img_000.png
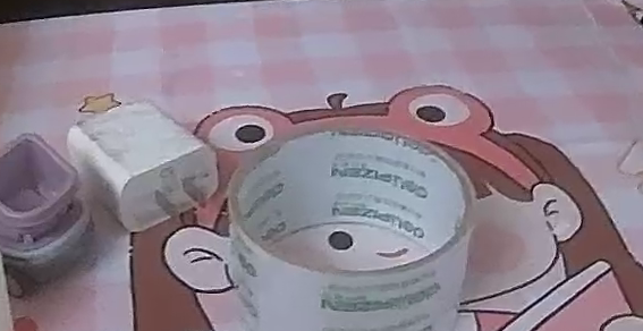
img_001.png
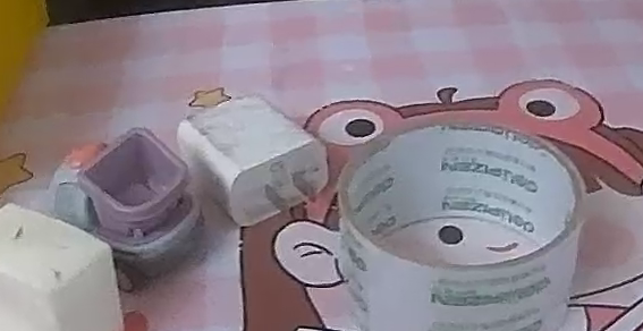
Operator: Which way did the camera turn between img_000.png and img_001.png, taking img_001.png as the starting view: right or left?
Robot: Right
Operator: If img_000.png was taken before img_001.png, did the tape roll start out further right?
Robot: No
